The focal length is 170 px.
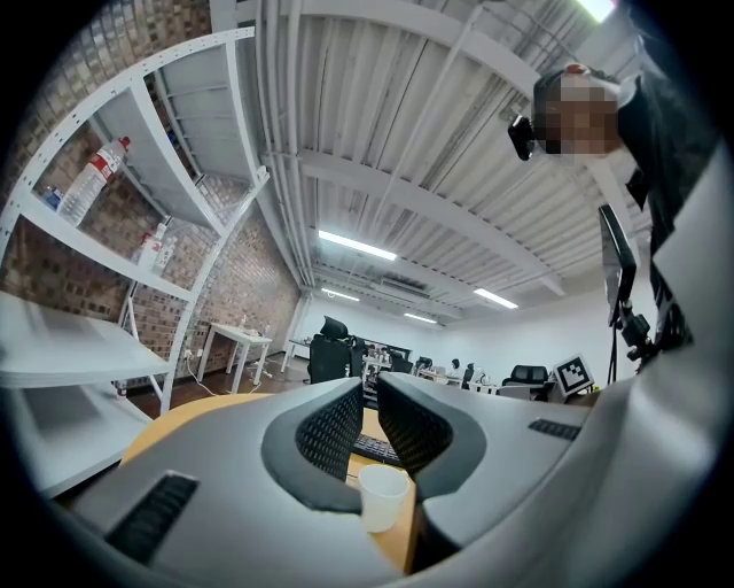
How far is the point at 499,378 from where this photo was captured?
3.205m

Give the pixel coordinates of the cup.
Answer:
(382,496)

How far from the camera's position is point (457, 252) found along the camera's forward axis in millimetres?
2745

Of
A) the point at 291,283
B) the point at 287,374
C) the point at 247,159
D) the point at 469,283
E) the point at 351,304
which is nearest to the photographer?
the point at 247,159

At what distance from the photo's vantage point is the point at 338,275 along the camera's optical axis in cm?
445.7

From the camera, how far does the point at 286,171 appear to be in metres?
1.666

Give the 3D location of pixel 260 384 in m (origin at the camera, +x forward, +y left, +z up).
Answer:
(2.228, 1.661, -1.383)

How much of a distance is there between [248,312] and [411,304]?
12.486 ft

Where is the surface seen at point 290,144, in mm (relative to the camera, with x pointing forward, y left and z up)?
(1211, 720, 1376)

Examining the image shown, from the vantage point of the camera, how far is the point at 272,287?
10.267ft

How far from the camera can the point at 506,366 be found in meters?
3.182

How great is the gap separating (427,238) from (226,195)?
8.801 ft

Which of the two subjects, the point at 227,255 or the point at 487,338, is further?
the point at 487,338

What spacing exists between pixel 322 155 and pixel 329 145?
0.137 metres

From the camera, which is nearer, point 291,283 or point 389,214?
point 389,214

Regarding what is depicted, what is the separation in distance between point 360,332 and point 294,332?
1.861m

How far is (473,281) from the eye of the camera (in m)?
3.470

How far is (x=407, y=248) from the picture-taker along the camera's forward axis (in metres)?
3.033
